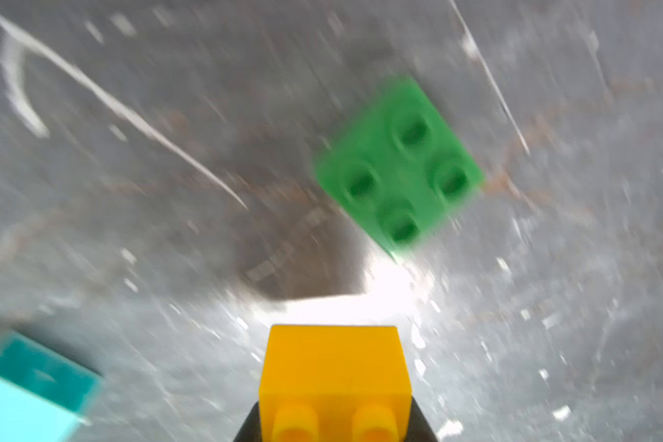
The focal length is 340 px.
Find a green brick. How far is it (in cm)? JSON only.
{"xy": [398, 165], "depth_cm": 8.3}
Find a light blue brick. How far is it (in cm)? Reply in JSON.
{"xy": [4, 411], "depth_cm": 10.4}
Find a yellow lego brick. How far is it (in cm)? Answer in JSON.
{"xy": [335, 384], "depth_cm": 6.9}
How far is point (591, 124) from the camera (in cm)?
10.5
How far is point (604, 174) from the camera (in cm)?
11.2
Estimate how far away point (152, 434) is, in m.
0.134
